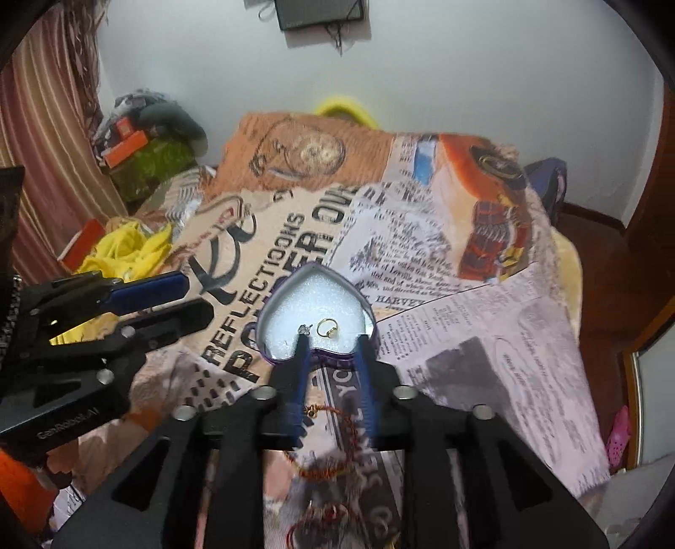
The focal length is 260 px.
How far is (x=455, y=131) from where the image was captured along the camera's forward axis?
1056mm

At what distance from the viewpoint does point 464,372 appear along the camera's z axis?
7.27 inches

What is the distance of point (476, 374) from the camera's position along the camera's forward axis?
0.18 m

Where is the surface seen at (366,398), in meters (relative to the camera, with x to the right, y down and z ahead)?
(0.013, 0.040, 0.080)

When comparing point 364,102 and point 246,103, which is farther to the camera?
point 246,103

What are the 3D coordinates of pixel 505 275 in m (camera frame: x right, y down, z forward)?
(0.215, -0.005, 0.265)

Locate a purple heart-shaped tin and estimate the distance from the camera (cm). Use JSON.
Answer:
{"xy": [270, 315], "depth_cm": 23.0}

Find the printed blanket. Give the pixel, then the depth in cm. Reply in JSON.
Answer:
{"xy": [485, 338], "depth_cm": 19.9}

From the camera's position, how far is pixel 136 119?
970mm

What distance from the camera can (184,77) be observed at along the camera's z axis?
1039 mm

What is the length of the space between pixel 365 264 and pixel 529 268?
0.22 m

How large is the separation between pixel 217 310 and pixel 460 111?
1.35m

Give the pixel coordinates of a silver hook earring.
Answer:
(305, 328)

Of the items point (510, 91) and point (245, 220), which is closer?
point (245, 220)

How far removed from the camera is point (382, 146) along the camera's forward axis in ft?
1.96

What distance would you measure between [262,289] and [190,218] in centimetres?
40.6

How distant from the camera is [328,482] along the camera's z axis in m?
0.14

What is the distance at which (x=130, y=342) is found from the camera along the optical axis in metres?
0.09

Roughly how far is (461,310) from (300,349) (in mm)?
187

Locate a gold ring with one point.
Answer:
[328,327]

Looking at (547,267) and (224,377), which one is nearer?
(224,377)
